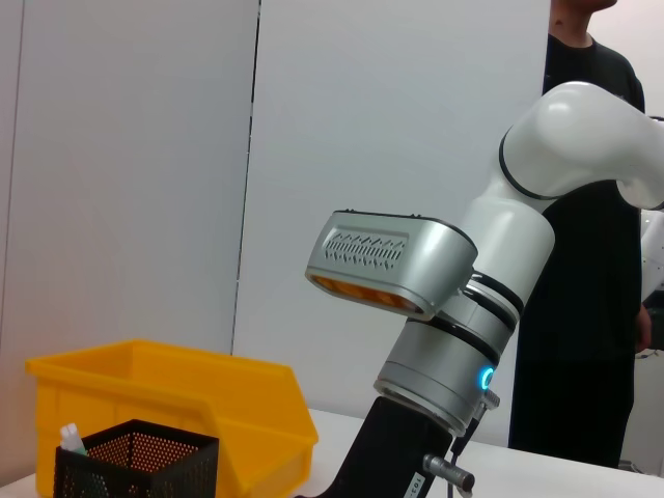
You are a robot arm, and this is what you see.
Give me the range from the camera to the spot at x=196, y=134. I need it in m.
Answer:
Approx. 0.801 m
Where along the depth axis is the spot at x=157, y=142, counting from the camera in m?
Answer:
Approx. 0.731 m
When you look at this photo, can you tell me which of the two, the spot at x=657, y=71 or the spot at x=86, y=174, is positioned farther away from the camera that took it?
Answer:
The spot at x=657, y=71
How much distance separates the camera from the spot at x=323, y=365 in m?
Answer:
Approx. 0.891 m
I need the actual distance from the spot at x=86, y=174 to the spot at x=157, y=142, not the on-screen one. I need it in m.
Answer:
Approx. 0.116 m
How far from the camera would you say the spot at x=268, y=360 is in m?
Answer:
Approx. 0.917 m
